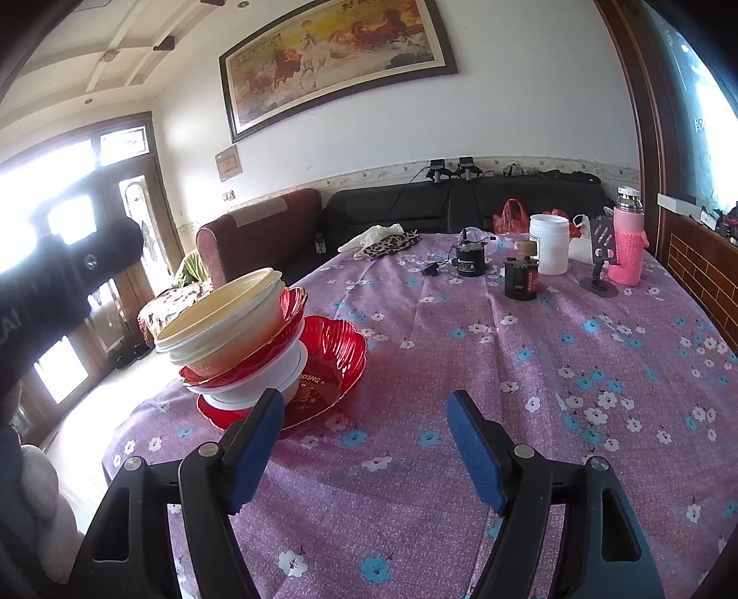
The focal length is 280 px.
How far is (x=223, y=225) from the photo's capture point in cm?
128.0

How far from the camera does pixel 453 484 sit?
0.19 metres

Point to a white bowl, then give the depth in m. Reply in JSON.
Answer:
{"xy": [282, 372], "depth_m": 0.261}

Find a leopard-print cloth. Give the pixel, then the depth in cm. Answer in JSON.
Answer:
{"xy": [391, 241], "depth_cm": 72.3}

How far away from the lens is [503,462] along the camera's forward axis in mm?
67

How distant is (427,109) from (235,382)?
1884 millimetres

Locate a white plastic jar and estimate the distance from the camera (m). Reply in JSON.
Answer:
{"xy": [549, 243], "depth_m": 0.433}

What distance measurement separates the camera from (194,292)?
6.865ft

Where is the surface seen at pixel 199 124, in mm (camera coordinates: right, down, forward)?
(-1668, -1954, 1993)

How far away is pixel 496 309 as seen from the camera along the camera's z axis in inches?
15.27

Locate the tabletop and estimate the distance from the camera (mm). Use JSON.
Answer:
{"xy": [529, 392], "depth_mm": 250}

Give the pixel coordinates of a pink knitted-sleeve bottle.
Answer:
(628, 243)

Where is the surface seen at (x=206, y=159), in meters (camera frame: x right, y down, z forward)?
(-1.576, -1.592, 2.189)

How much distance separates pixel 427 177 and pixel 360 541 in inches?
71.77

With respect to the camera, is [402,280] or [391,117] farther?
[391,117]

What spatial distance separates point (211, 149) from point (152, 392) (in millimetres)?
2265

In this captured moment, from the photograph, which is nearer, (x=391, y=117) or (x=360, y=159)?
(x=391, y=117)

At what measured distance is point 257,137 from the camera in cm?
191.1

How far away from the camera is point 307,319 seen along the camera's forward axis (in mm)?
386

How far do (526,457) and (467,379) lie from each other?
0.24 m

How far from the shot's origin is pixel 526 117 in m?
1.18

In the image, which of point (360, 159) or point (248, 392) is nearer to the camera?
point (248, 392)

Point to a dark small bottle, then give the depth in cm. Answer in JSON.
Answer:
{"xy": [520, 276], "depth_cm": 38.5}
